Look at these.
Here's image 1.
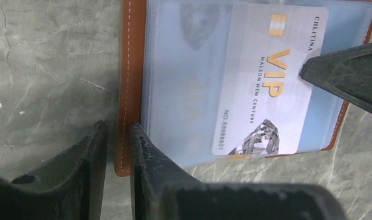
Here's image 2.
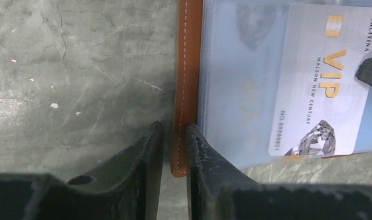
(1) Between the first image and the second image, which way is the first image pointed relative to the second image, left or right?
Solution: Right.
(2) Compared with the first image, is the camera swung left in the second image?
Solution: Yes.
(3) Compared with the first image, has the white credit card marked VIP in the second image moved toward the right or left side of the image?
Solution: Right.
